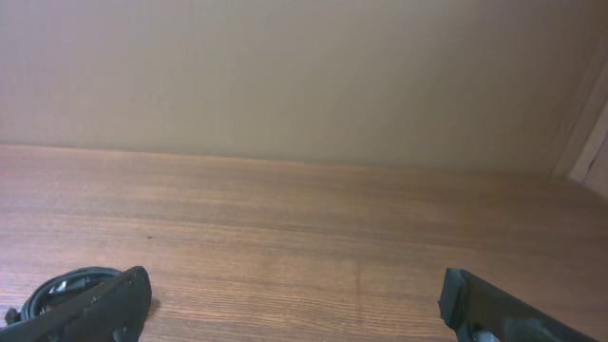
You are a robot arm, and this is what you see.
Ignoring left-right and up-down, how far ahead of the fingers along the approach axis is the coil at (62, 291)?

5.5 in

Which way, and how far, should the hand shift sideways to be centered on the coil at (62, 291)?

left by 8.9 in

